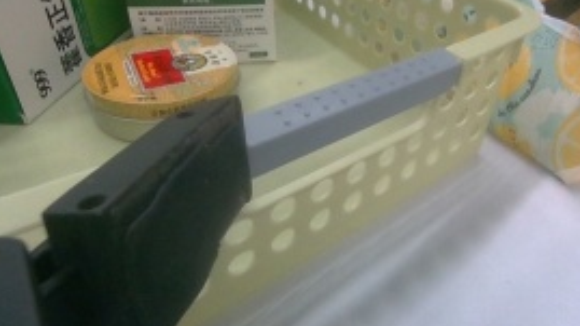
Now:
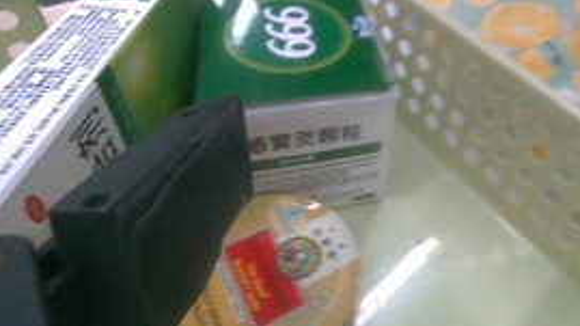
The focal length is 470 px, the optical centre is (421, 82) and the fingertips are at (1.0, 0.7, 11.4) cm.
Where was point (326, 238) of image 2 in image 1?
[213, 55]
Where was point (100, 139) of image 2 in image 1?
out of view
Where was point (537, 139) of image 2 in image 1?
out of view
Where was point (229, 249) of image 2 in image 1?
[135, 55]
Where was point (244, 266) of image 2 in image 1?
[144, 63]
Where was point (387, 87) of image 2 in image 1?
out of view
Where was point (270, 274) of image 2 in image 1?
[164, 67]
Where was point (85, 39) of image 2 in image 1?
out of view
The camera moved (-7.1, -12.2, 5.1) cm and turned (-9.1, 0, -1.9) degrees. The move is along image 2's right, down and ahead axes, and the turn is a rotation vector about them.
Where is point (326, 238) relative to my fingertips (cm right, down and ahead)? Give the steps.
Match in image 1: (213, 55)
Lens distortion: small
With the camera's turn undone = (213, 55) rotated by (9.1, 0, 1.9) degrees = (210, -28)
Disparity in y = -28 - 238 = -266 px
Pixels from centre = -28 - 82 = -110 px
Depth = (focal length * move down - pixels from centre * move ahead) / disparity = (470 * (-12.2) - (-110) * 5.1) / (-266) = (-5734 - (-561)) / (-266) = -5173 / (-266) = 19.4 cm
Right of the camera = (x - centre x) * depth / focal length = (326 - 421) * 19.4 / 470 = -3.9 cm
Down from the camera = (y - centre y) * depth / focal length = (238 - 82) * 19.4 / 470 = 6.4 cm
From the fingertips = (right, down, depth) - fingertips = (-3.9, 6.4, 19.4) - (1.0, 0.7, 11.4) = (-4.9, 5.7, 8.0) cm
Is that point where the fingertips would close? no
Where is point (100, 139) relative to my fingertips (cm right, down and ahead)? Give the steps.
Match in image 1: out of view, so can't triangulate
Depth by eye ~ 15.1 cm
Right of the camera = (x - centre x) * depth / focal length = (100 - 421) * 15.1 / 470 = -10.3 cm
Down from the camera = (y - centre y) * depth / focal length = (139 - 82) * 15.1 / 470 = 1.8 cm
From the fingertips = (right, down, depth) - fingertips = (-10.3, 1.8, 15.1) - (1.0, 0.7, 11.4) = (-11.3, 1.1, 3.7) cm
Is that point where the fingertips would close? no
